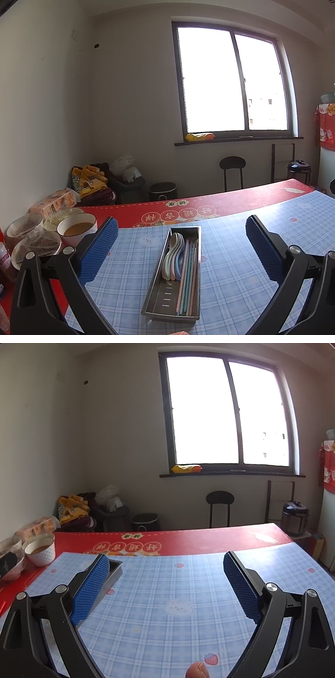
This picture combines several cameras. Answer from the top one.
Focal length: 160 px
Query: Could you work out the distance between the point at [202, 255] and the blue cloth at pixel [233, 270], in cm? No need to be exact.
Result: 9 cm
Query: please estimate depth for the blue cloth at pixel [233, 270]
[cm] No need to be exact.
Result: 28 cm
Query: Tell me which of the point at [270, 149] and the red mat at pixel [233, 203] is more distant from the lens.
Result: the point at [270, 149]
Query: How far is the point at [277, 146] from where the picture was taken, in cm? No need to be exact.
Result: 140 cm
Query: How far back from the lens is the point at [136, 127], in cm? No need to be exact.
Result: 135 cm
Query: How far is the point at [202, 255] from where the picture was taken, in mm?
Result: 354 mm
